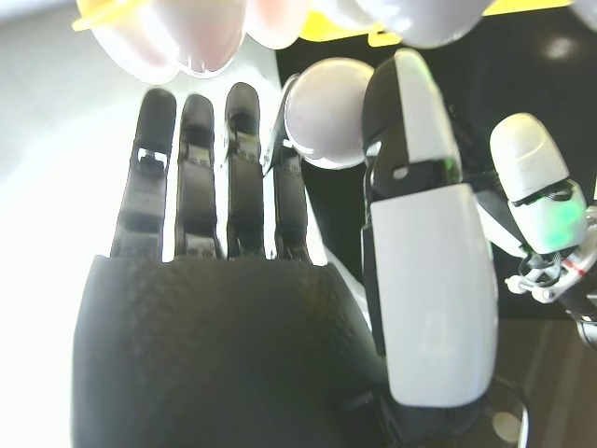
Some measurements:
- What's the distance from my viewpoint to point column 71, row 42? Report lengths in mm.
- 250 millimetres.
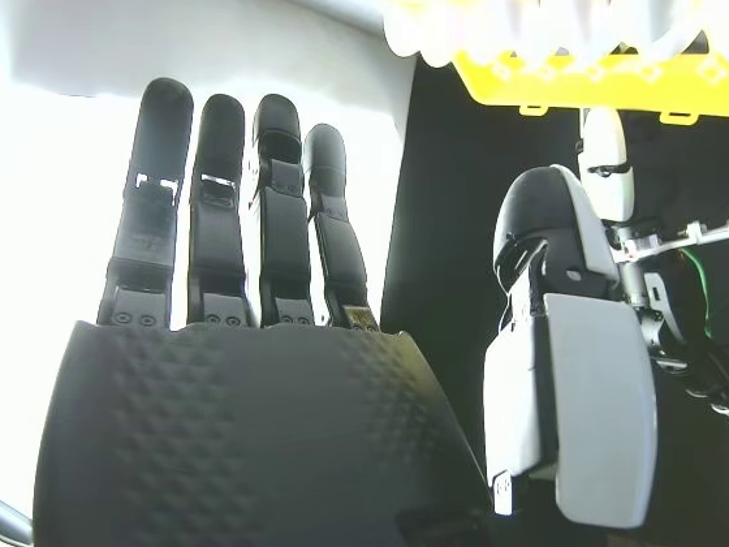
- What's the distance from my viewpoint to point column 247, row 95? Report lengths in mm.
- 433 millimetres.
